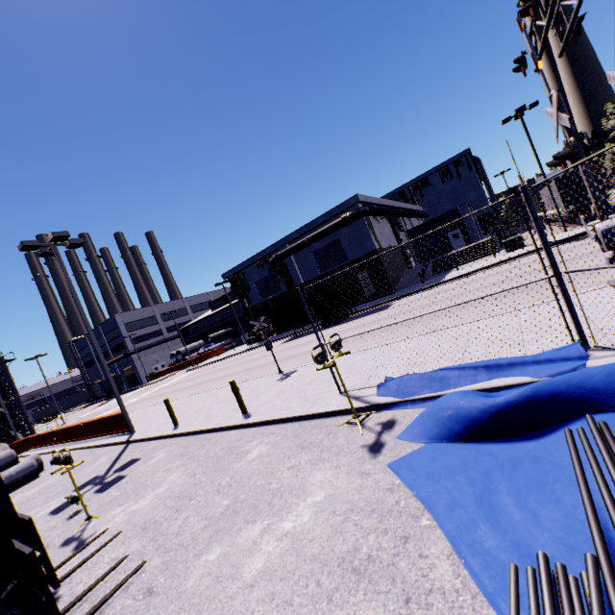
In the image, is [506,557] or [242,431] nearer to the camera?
[506,557]

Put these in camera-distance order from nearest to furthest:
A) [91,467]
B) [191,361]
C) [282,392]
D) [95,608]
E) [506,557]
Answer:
1. [506,557]
2. [95,608]
3. [282,392]
4. [91,467]
5. [191,361]

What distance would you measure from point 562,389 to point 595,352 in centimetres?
201

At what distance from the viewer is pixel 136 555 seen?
5.07m

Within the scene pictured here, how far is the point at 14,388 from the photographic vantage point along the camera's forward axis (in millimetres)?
44531

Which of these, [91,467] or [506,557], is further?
[91,467]

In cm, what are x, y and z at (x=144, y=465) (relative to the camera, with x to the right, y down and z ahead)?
(-510, 495, 963)

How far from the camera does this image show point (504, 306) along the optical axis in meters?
11.3

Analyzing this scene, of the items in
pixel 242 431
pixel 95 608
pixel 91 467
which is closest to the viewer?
pixel 95 608

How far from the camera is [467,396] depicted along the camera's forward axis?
4.66m

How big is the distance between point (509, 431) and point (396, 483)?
66.1 inches

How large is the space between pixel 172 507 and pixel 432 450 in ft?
17.2

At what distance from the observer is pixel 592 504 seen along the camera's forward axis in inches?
108

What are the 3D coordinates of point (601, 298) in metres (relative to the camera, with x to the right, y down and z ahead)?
(7.16, -0.22, 7.50)

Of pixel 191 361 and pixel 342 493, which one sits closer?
pixel 342 493

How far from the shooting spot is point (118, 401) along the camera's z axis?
14.7 m

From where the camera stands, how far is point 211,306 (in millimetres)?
65062

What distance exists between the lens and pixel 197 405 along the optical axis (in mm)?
15203

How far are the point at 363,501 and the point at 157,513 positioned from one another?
458 centimetres

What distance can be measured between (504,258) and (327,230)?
16.3 meters

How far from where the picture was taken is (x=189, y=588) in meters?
3.92

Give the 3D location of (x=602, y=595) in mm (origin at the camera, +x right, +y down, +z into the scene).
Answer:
(2018, 1965, 2100)

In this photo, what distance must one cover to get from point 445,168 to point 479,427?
193 feet
